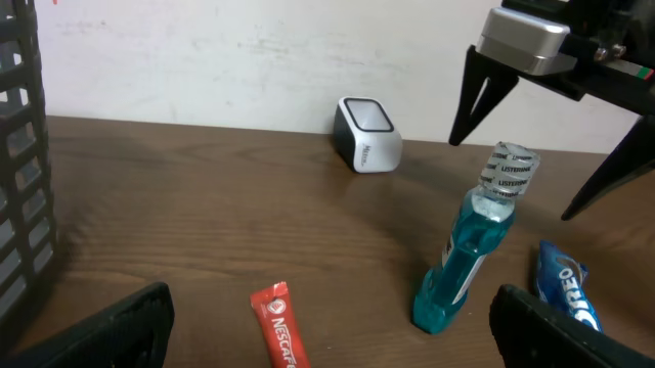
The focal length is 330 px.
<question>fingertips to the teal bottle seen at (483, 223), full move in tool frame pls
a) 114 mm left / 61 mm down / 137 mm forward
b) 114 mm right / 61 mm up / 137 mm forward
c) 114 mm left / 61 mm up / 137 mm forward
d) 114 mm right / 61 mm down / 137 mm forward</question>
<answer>d</answer>
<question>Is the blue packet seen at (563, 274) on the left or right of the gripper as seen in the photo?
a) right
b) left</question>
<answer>a</answer>
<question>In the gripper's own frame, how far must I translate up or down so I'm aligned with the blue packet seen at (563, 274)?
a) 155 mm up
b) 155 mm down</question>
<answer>b</answer>
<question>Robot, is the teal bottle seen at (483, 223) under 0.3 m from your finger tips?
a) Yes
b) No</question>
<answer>a</answer>
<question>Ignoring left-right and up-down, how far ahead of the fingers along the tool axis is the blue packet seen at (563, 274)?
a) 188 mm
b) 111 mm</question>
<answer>a</answer>
